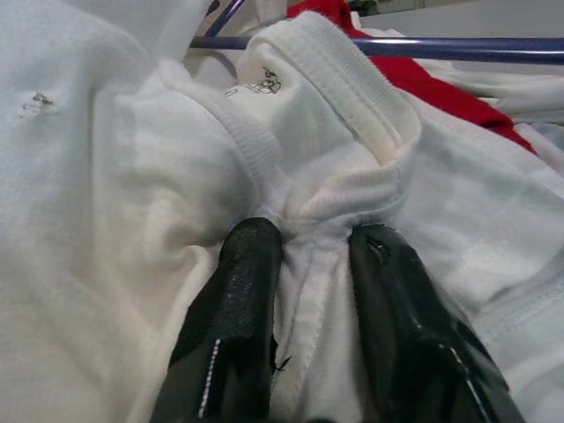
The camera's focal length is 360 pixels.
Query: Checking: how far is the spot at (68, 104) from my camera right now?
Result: 3.4 inches
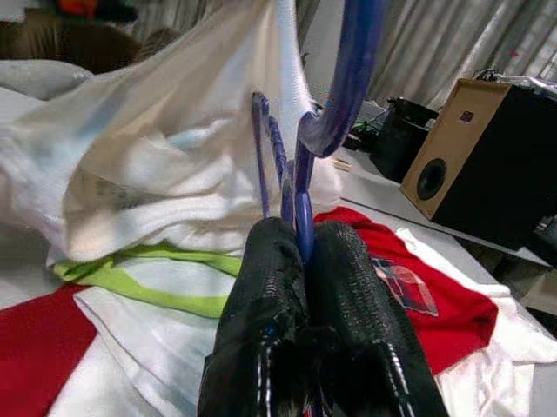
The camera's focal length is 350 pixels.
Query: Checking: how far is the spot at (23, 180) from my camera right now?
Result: 7.7 inches
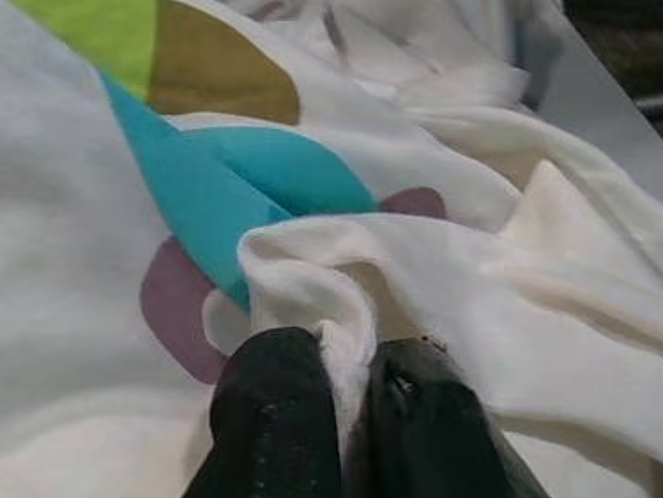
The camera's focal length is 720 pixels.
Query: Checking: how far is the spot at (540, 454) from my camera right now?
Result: 4.3 inches
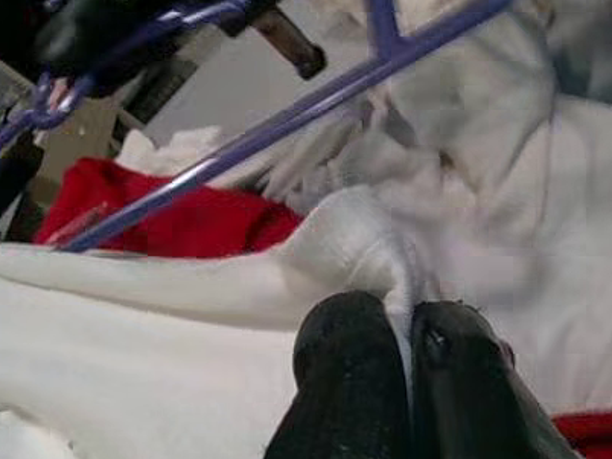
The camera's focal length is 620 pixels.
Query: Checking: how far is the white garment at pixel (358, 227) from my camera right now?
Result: 3.8 inches
